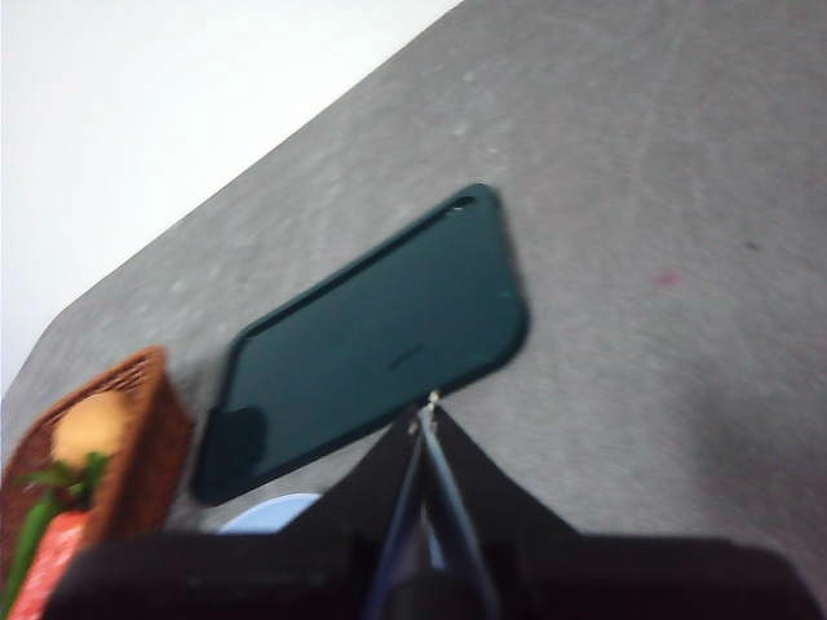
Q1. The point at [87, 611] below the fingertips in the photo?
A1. Yes.

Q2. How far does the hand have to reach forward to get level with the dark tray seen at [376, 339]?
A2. Only counting the approach direction, the dark tray seen at [376, 339] is forward of the fingertip plane by 24.0cm.

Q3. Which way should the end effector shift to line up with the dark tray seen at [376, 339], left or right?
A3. Measured against the claw, the dark tray seen at [376, 339] lies left.

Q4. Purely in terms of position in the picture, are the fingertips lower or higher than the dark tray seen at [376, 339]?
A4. The fingertips are lower in the picture.

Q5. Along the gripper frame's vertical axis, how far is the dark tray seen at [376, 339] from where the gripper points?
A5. In gripper coordinates, the vertical correction needed to align with the dark tray seen at [376, 339] is 8.3cm down.

